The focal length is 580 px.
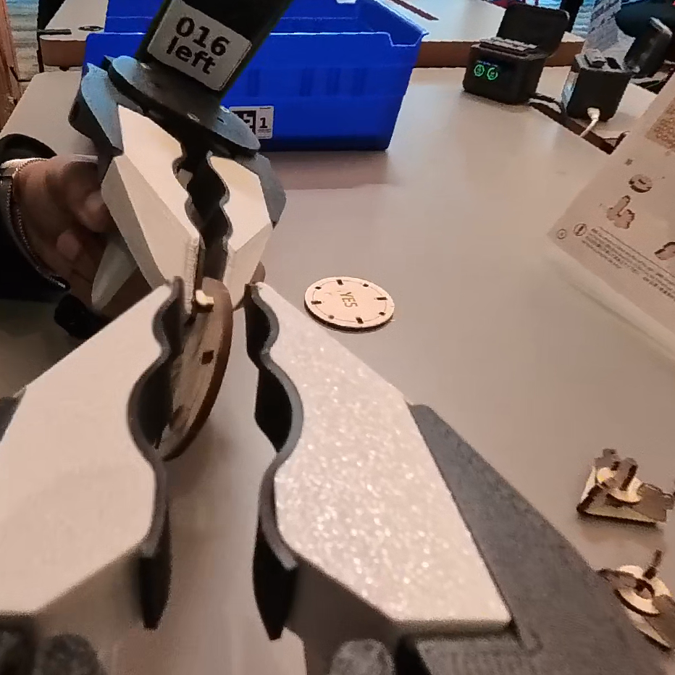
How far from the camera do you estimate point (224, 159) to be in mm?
228

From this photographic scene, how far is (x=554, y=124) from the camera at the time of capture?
2.227ft

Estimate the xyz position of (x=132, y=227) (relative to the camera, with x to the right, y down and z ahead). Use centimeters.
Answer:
(-6.5, -3.4, 16.7)

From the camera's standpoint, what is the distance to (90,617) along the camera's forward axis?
0.203 ft

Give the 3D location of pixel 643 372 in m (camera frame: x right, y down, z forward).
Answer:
(0.151, 0.017, 0.350)

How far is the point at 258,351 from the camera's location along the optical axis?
123 millimetres

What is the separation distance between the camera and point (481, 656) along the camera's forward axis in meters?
0.065

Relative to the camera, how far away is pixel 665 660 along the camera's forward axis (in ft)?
0.730

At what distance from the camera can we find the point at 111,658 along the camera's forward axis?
17.9 cm

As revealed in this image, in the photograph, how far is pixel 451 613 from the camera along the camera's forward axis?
0.068 meters

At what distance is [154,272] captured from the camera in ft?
0.523

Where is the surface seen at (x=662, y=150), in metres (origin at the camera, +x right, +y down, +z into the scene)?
(0.174, -0.108, 0.381)
